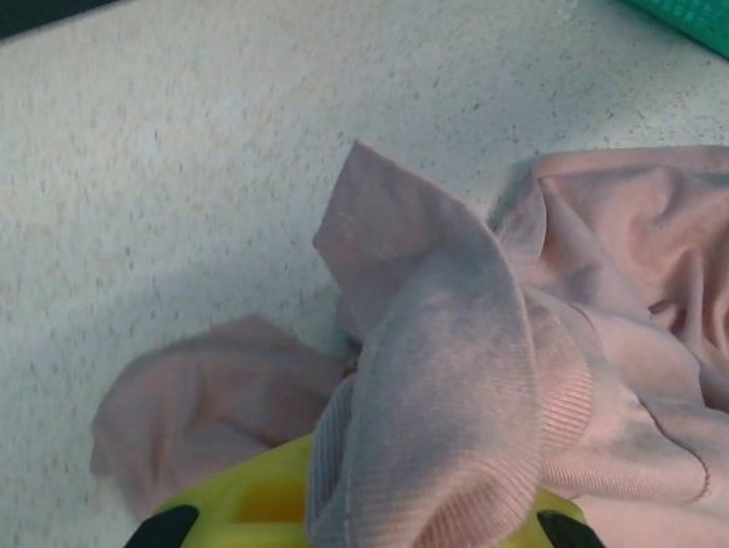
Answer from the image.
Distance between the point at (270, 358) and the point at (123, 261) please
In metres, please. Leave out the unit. 0.127
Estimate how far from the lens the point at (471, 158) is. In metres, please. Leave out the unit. 0.373
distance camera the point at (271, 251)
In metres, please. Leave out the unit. 0.335
